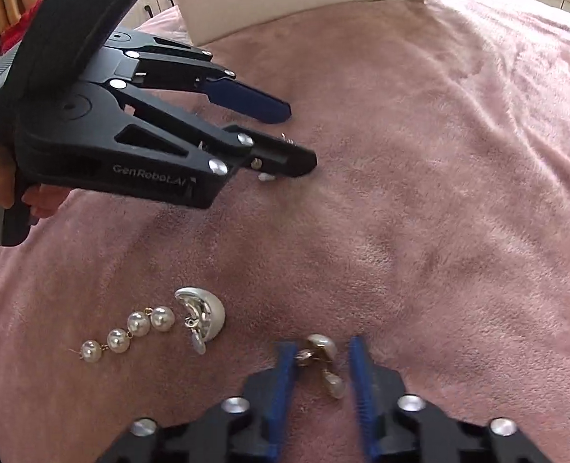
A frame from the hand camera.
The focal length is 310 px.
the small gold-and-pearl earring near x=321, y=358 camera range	11 cm.
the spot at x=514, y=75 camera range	18 cm.
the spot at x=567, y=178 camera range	12 cm.
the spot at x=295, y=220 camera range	14 cm.
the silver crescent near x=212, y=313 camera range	12 cm.
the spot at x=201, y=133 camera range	11 cm.
